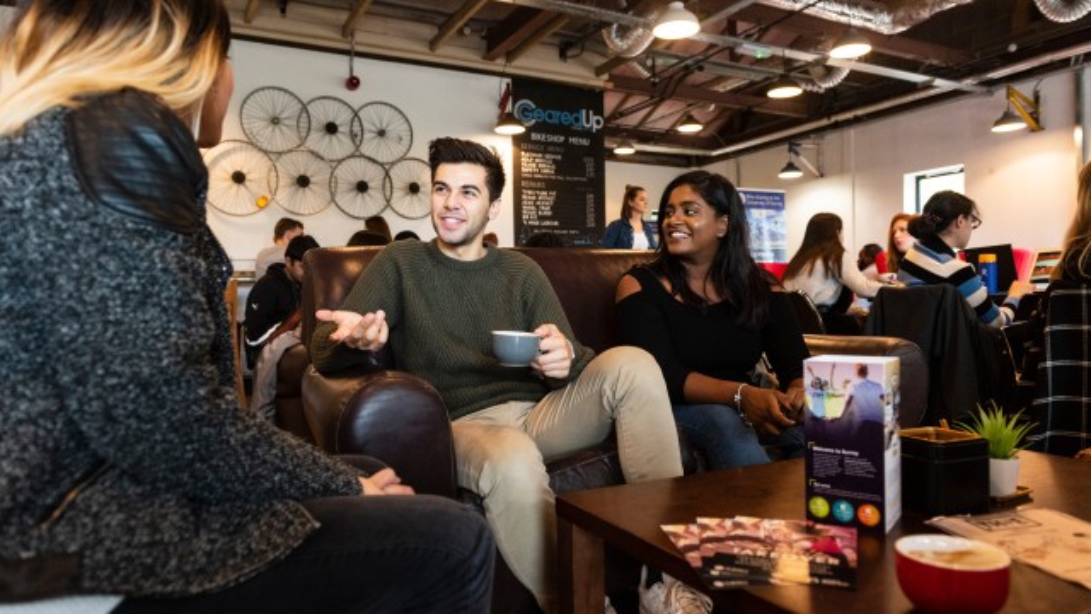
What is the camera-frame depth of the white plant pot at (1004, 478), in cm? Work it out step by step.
Edges: (1004, 458), (1004, 497)
True size across the view ≈ 6.5 cm
Size in the image = 497 − 458 = 39 px
Focal length ≈ 770 px
Depth = focal length × true size / size in the image = 770 × 6.5 / 39 = 128.3 cm
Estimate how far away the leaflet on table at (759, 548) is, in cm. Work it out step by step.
Edges: (665, 535), (857, 532)
True size across the view ≈ 25.8 cm
Size in the image = √((857 − 665)² + (535 − 532)²) = 192 px
Depth = focal length × true size / size in the image = 770 × 25.8 / 192 = 103.5 cm
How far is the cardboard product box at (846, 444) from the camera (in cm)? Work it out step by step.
Edges: (858, 356), (862, 531)
True size across the view ≈ 26.1 cm
Size in the image = √((862 − 858)² + (531 − 356)²) = 175 px
Depth = focal length × true size / size in the image = 770 × 26.1 / 175 = 114.8 cm
